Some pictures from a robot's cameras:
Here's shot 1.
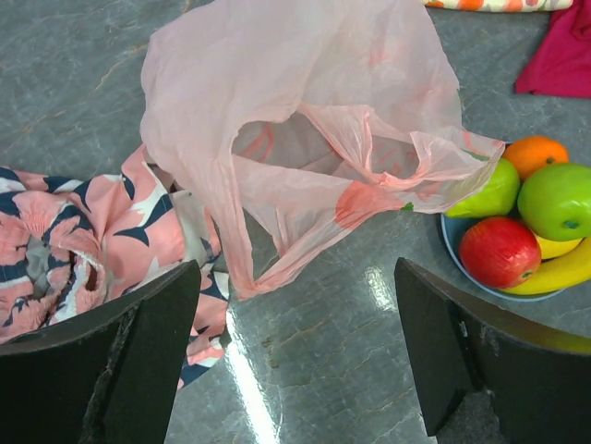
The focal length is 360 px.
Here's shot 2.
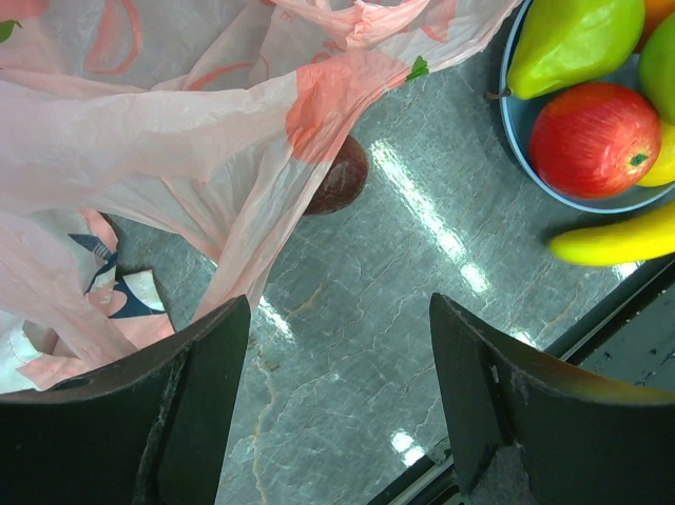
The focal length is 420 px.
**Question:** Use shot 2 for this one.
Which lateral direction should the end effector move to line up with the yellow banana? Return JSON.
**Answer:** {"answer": "right"}

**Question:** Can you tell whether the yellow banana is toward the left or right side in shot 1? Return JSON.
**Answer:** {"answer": "right"}

